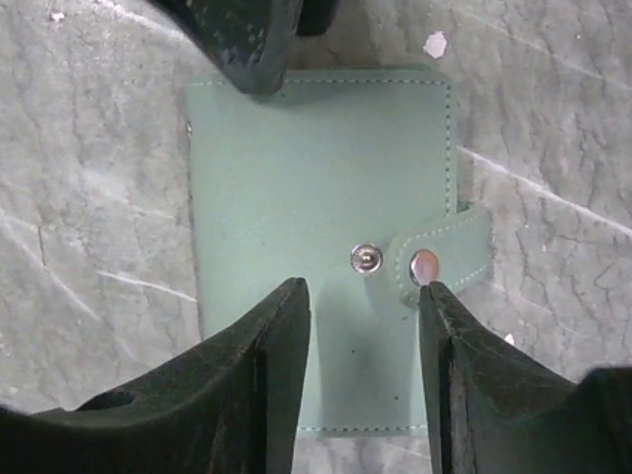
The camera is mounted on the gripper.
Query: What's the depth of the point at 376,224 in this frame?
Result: About 16.6 cm.
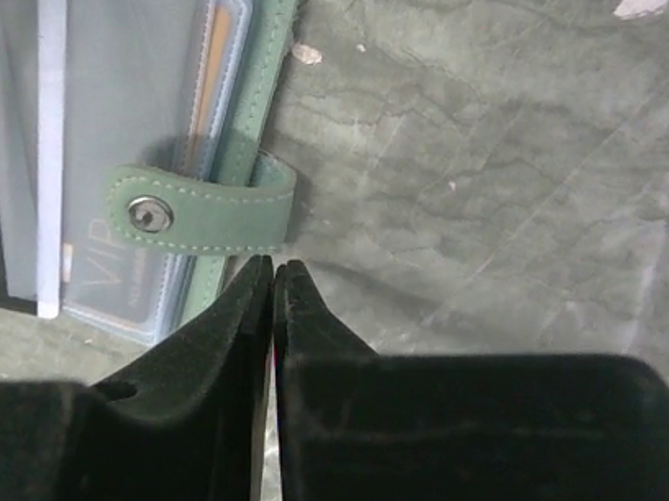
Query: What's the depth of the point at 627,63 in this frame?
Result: About 13.4 cm.
